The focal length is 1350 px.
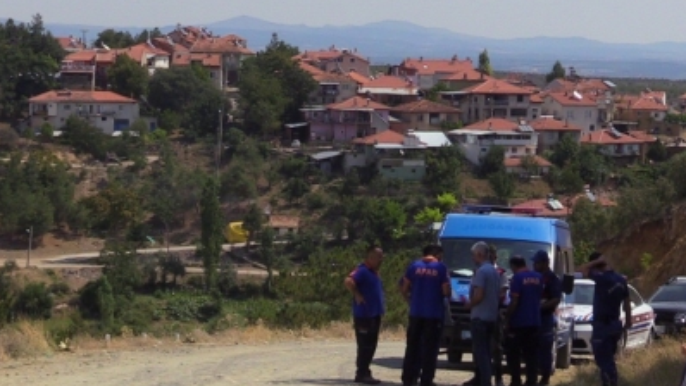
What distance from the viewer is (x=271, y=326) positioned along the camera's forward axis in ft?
88.4

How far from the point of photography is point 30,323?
21093 mm

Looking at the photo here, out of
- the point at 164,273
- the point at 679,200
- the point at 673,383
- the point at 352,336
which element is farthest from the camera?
the point at 164,273

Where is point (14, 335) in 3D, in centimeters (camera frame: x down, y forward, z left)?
(200, 1903, 461)

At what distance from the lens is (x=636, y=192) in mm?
53652

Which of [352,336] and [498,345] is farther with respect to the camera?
[352,336]

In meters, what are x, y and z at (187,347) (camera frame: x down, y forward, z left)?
(2.51, 21.98, 2.54)

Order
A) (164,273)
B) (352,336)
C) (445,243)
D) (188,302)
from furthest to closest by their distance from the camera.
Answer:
(164,273) > (188,302) > (352,336) > (445,243)

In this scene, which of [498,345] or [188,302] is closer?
[498,345]

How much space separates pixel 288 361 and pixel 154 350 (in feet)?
7.97

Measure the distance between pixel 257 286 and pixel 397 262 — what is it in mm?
34168

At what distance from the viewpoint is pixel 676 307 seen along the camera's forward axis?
2439cm

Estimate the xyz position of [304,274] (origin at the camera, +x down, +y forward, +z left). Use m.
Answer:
(2.22, 36.53, 1.05)

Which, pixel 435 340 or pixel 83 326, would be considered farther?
pixel 83 326

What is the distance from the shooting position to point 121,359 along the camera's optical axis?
1879cm

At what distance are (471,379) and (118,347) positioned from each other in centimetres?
651

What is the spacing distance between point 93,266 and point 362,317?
6538cm

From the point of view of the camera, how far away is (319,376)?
17.4 m

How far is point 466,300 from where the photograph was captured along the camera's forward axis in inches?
772

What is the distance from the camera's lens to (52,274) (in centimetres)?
7278

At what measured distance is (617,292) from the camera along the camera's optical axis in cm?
1528

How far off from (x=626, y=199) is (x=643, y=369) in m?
37.4

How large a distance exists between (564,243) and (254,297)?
45.7 metres
